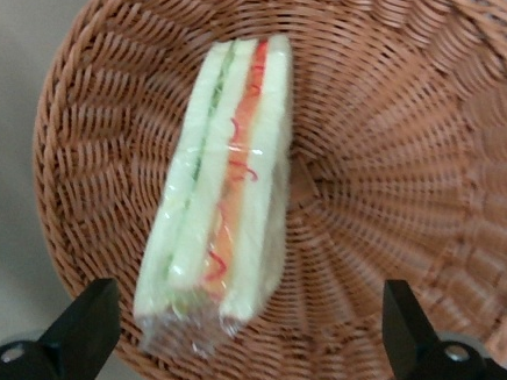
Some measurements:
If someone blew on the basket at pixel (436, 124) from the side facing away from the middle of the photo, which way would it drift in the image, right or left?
Left

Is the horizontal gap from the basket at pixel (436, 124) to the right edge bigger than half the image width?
No

